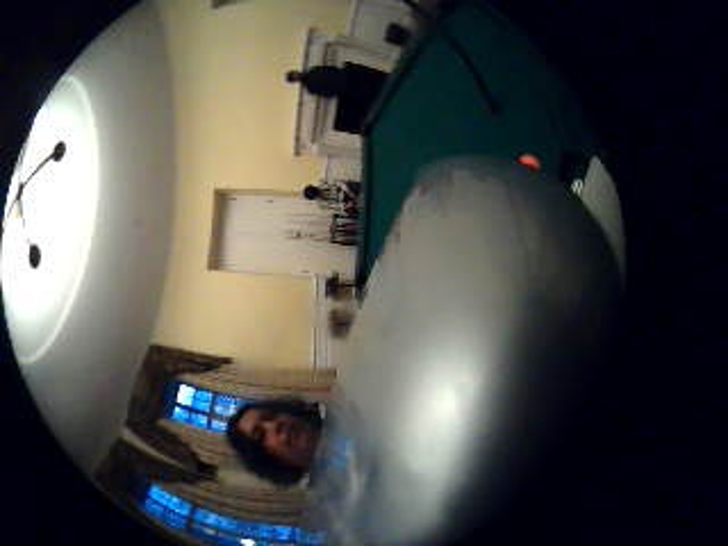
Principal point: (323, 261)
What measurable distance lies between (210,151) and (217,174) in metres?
0.44

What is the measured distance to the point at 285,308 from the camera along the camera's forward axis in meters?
2.79

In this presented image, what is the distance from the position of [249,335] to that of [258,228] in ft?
6.19

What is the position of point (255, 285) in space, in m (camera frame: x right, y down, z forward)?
(-1.123, 0.411, 2.845)

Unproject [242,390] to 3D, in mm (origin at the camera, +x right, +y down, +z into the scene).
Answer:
(-1086, 1750, 1899)

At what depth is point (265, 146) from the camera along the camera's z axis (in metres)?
2.49

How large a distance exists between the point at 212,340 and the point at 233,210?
7.813ft

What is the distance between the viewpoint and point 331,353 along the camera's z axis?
2.64 meters

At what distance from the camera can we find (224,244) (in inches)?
120.81

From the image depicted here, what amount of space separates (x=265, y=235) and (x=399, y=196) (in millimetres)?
2762

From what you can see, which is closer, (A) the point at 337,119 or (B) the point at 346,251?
(A) the point at 337,119

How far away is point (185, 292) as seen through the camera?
8.529 ft

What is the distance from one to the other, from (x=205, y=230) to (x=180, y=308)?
1468mm

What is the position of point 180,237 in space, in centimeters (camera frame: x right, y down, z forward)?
(-273.5, -45.4, 279.5)

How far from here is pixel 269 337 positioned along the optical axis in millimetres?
2590

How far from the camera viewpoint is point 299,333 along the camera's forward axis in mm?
2686

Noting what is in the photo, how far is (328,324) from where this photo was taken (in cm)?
275.1

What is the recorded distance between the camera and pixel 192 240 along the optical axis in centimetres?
280.6

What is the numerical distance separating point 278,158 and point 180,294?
293.3 centimetres
